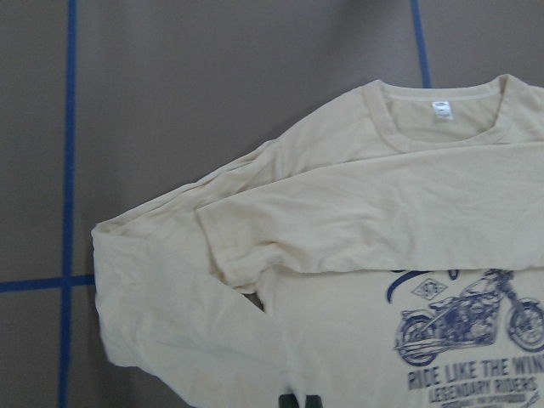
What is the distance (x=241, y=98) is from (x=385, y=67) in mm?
172

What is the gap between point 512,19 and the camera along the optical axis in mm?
486

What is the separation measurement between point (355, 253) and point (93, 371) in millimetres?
281

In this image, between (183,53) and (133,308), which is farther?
(183,53)

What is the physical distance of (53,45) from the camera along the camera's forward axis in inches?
16.80

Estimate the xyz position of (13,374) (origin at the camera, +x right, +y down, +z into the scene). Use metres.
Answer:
(-0.243, 0.157, 0.367)

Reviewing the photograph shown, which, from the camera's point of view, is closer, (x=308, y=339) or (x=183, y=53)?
(x=308, y=339)

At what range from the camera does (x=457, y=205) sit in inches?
17.19

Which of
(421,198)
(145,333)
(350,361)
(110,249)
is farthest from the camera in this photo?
(421,198)

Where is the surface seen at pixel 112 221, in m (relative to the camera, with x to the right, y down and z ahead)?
(-0.161, 0.015, 0.398)

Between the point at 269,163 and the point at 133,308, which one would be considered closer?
the point at 133,308

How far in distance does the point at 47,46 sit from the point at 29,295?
263 mm

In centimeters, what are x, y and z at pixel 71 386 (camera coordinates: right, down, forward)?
(-18.9, 16.9, 37.0)

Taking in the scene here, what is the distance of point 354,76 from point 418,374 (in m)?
0.325

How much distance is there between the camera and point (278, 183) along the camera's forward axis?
0.421 meters

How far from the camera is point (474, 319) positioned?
41.2cm

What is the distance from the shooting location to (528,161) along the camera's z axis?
0.454m

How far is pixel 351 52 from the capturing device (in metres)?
0.458

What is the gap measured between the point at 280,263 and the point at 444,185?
0.202 metres

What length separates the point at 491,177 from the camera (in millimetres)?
446

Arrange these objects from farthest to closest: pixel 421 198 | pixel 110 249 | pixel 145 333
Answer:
1. pixel 421 198
2. pixel 110 249
3. pixel 145 333

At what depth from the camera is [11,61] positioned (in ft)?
1.376

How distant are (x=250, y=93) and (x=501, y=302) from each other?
351 mm
